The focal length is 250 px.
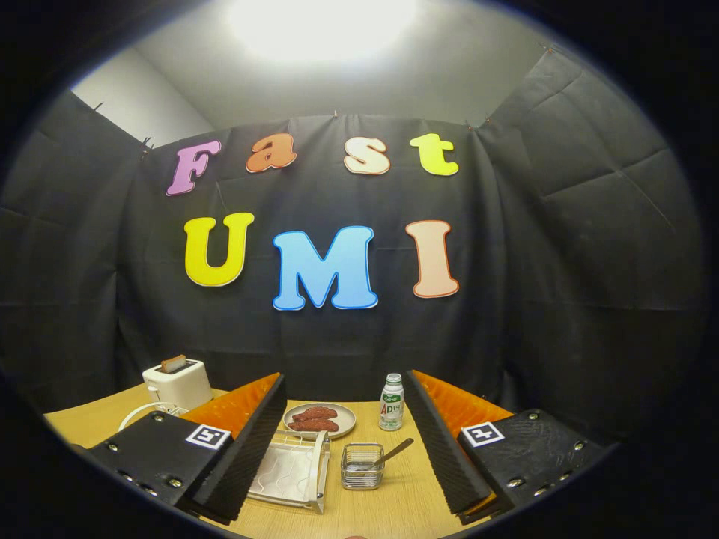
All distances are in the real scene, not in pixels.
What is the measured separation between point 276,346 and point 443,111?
1.622 metres

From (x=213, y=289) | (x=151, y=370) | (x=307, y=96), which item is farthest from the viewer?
(x=307, y=96)

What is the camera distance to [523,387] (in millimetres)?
596

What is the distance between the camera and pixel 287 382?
723 millimetres

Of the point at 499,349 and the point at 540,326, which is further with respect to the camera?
the point at 499,349

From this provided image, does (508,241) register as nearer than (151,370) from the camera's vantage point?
No

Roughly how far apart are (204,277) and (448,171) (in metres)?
1.051

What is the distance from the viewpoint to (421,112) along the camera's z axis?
3.861 feet

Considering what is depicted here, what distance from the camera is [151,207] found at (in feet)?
2.579

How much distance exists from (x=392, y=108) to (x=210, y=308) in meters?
1.579

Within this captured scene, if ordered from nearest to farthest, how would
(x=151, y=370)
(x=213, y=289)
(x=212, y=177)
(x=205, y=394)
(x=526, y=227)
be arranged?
1. (x=151, y=370)
2. (x=205, y=394)
3. (x=526, y=227)
4. (x=213, y=289)
5. (x=212, y=177)

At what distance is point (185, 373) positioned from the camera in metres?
0.491

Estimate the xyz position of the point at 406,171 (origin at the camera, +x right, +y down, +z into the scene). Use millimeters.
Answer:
(186, -440, 885)

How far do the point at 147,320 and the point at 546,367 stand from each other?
4.782 ft

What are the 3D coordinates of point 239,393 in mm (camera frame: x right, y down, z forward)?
(-64, 76, 104)

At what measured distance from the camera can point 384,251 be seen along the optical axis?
812 millimetres

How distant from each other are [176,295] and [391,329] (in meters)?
0.804

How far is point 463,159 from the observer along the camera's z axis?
896mm

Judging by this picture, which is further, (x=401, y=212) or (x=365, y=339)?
(x=401, y=212)

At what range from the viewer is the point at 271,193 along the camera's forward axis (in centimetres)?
84.9

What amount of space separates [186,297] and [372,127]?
1.132 metres

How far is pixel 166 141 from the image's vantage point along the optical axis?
115.2 centimetres

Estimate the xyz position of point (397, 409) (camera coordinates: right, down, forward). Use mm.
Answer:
(93, 373, 481)
